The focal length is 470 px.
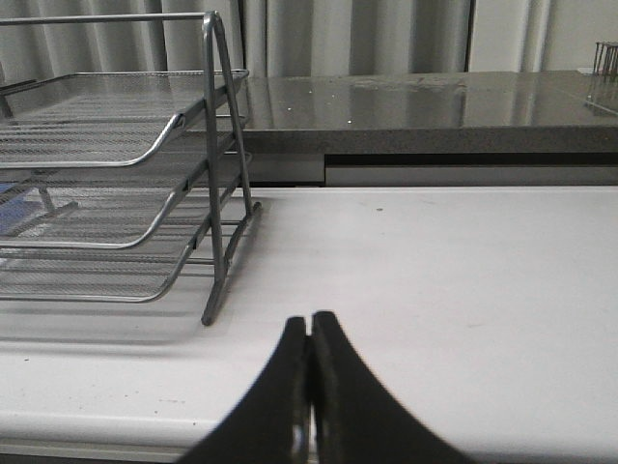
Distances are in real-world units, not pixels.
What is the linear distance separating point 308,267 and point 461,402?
23.2 centimetres

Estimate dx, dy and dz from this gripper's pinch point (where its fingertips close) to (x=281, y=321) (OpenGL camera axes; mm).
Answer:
(-30, -61, -325)

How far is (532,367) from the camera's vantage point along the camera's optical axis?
0.382m

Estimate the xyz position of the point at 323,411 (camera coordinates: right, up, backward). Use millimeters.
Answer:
(2, -32, -80)

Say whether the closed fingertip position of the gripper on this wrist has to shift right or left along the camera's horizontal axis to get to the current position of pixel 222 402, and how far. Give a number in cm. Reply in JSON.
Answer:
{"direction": "left", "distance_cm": 6.8}

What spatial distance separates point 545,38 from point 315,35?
0.547 m

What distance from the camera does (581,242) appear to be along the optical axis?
1.903 feet

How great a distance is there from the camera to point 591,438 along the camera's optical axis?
1.047ft

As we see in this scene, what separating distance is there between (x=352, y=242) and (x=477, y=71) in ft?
2.567

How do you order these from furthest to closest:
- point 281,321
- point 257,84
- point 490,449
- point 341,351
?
point 257,84 → point 281,321 → point 490,449 → point 341,351

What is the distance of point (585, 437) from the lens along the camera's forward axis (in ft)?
1.049

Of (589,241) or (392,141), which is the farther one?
(392,141)

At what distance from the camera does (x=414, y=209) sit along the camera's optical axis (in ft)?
2.230

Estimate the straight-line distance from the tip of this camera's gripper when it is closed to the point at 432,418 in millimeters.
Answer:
258

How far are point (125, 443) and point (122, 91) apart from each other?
495 mm

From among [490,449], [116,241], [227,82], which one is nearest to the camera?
[490,449]

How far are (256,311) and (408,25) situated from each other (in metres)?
0.914

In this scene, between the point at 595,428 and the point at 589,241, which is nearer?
the point at 595,428

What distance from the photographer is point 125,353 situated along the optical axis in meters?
0.403

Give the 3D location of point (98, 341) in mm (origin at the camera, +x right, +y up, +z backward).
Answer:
(-187, -105, -417)

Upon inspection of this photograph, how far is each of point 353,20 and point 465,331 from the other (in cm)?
92.4

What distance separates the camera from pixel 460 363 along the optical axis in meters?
0.387

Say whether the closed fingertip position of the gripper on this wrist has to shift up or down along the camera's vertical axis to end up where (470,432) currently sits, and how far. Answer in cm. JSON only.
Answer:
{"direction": "down", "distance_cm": 11.2}

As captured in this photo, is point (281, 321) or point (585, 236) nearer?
point (281, 321)

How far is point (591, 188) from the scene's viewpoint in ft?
2.435

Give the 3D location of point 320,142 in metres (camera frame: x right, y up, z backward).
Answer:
(0.011, 0.122, -0.732)

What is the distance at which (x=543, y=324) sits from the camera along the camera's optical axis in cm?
43.4
